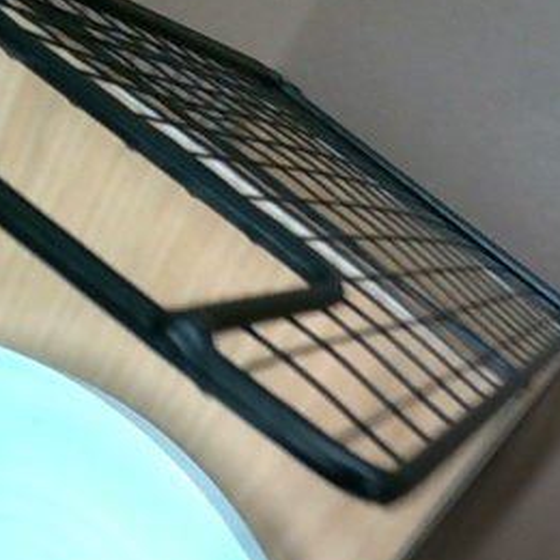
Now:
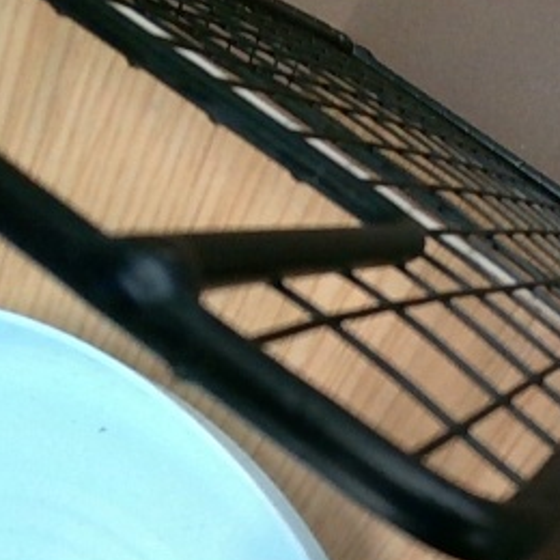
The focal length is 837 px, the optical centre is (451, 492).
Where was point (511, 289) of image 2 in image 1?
[408, 324]
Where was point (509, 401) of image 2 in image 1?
[399, 411]
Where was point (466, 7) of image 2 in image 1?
[385, 59]
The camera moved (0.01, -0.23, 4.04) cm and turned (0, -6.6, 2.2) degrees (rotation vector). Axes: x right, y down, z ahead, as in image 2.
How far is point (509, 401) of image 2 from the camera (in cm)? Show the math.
Same point in image 1: (399, 411)
Lens distortion: small
Corrected for the turn = (399, 411) rotated by (0, 6.6, -2.2) degrees = (492, 411)
Disparity in x = 492 − 509 = -17 px
Pixels from centre = 492 − 451 = 41 px
Depth = (focal length × move right − pixels from centre × move ahead) ÷ disparity = (837 × 0.01 − 41 × 4.04) ÷ (-17) = (8.37 − 165.64) ÷ (-17) = -157.27 ÷ (-17) = 9.3 cm
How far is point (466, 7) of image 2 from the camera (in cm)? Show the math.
Same point in image 1: (385, 59)
Lens distortion: small
Corrected for the turn = (385, 59) rotated by (0, 6.6, -2.2) degrees = (465, 62)
Disparity in y = 62 − 7 = 55 px
Pixels from centre = 62 − 492 = -430 px
Depth = (focal length × move down − pixels from centre × move ahead) ÷ disparity = (837 × (-0.23) − (-430) × 4.04) ÷ 55 = (-192.51 − (-1737.2)) ÷ 55 = 1544.69 ÷ 55 = 28.1 cm
